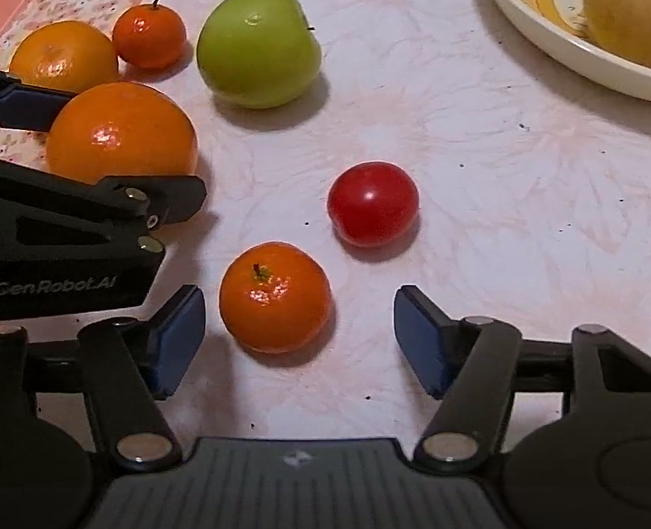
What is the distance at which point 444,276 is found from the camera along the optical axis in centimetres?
19.2

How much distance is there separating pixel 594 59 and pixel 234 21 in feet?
0.522

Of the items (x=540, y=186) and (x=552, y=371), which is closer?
(x=552, y=371)

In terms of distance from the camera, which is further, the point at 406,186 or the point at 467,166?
the point at 467,166

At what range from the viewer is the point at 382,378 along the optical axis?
17.7 cm

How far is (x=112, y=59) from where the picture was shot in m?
0.225

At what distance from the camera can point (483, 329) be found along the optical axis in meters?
0.102

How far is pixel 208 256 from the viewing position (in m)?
0.203

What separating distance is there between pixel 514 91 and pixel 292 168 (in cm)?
11.3

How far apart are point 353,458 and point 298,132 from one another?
186 mm

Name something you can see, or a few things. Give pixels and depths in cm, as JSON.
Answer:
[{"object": "bowl", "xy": [631, 77], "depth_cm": 19.1}, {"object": "small mandarin", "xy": [276, 297], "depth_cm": 16.3}]

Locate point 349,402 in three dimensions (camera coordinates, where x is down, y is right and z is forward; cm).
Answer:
(4.7, 0.8, 17.4)

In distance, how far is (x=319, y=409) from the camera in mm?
174

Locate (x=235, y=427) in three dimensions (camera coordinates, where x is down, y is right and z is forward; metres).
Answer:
(0.057, -0.030, 0.172)

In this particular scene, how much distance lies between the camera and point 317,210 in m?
0.209

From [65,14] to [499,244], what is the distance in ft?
1.006

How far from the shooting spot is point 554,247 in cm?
19.3

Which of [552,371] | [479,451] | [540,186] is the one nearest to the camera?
[479,451]
